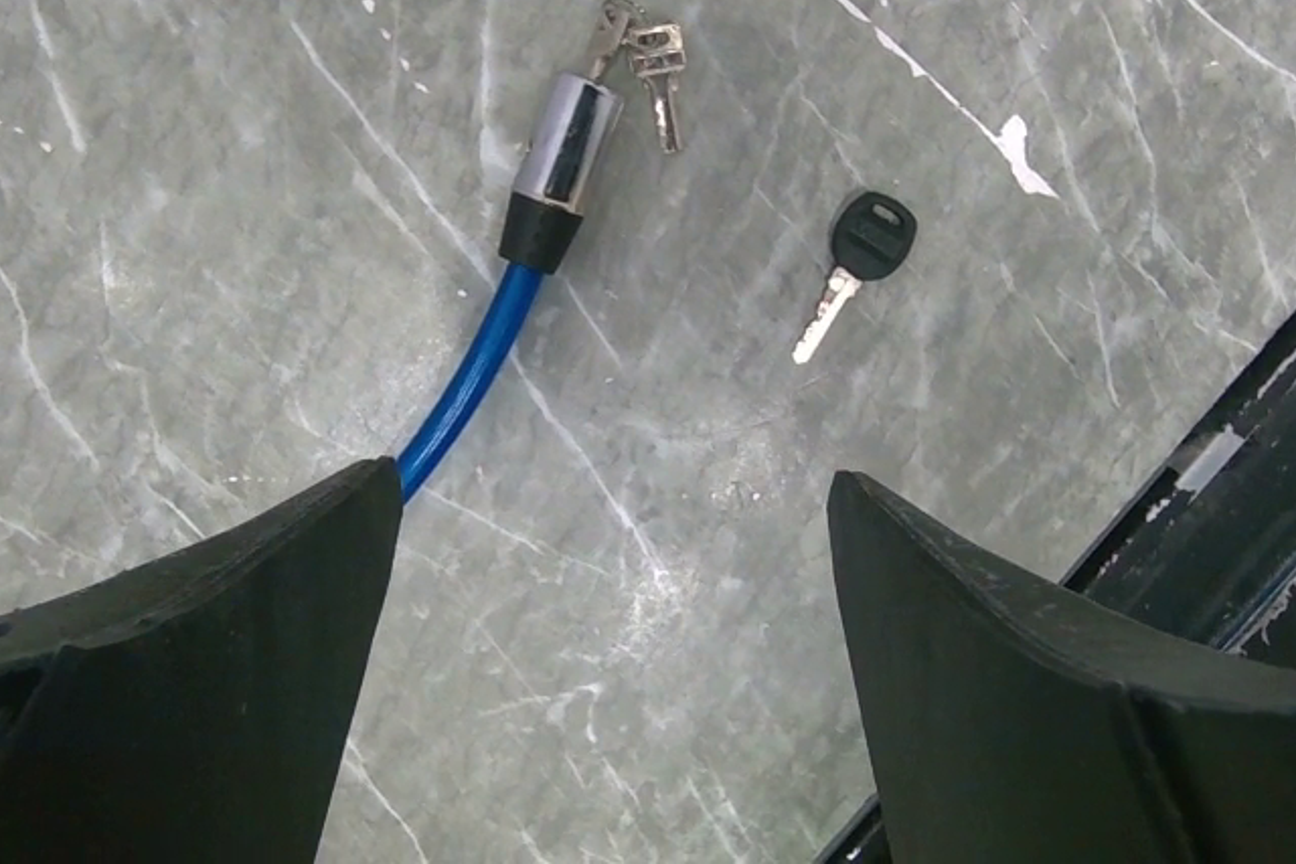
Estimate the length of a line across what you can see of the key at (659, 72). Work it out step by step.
True size ≈ 4.1 cm
Edge pixels: (652, 26), (673, 152)
Size in pixels = √((673 - 652)² + (152 - 26)²) = 128 px
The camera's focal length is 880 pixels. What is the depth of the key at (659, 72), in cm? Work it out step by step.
Distance from the camera = focal length × true size / size in pixels = 880 × 4.1 / 128 = 28.2 cm
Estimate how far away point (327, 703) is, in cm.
11.8
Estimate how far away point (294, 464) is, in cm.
30.0
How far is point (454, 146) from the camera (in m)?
0.286
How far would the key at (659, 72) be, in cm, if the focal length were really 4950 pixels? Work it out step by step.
Distance from the camera = focal length × true size / size in pixels = 4950 × 4.1 / 128 = 158.6 cm
